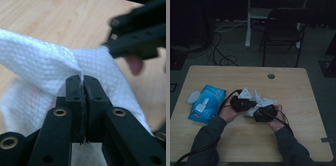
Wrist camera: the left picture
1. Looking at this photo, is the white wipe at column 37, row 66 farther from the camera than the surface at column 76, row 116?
yep
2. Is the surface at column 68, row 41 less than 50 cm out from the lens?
yep
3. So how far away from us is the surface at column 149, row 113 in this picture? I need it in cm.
22.6 cm
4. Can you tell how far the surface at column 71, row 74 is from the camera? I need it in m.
0.107 m
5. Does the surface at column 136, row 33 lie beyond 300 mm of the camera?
nope
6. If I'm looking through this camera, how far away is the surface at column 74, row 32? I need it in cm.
31.5 cm
